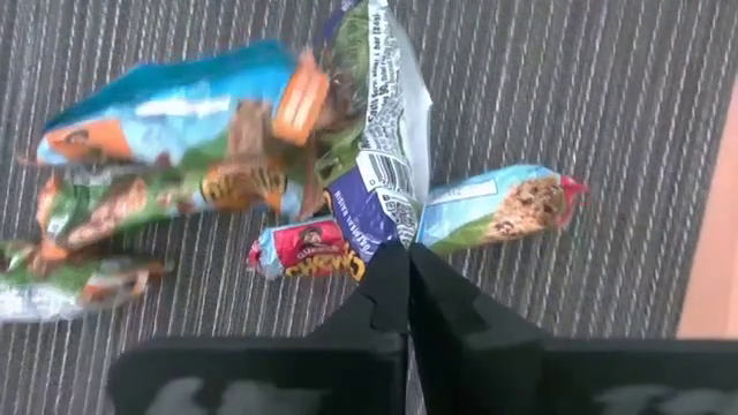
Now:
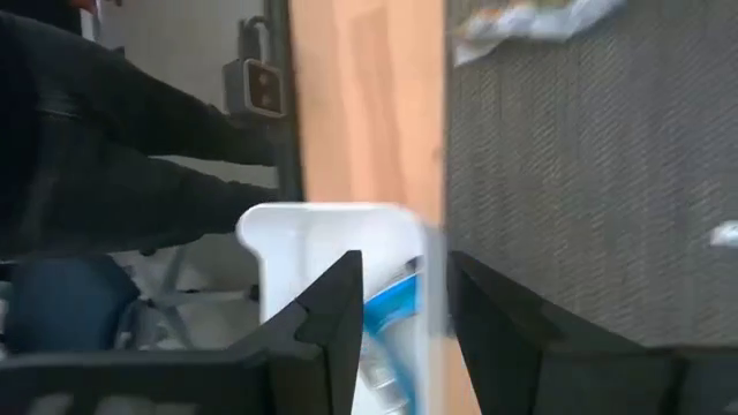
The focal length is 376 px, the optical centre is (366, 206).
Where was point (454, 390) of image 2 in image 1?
out of view
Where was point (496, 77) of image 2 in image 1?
out of view
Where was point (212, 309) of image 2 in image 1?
out of view
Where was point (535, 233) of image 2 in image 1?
out of view
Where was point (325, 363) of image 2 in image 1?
on the gripper
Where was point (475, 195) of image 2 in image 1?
out of view
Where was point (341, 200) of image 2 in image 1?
out of view
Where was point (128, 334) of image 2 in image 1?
out of view
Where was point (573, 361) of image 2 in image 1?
on the gripper
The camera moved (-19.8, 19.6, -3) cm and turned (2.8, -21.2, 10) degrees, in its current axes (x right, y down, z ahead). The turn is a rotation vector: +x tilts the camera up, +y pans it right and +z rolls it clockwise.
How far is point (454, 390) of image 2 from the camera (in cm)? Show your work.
In image 1: out of view, so can't triangulate
Depth ≈ 29.0 cm
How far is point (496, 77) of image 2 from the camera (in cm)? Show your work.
In image 1: out of view, so can't triangulate
Depth ≈ 27.1 cm
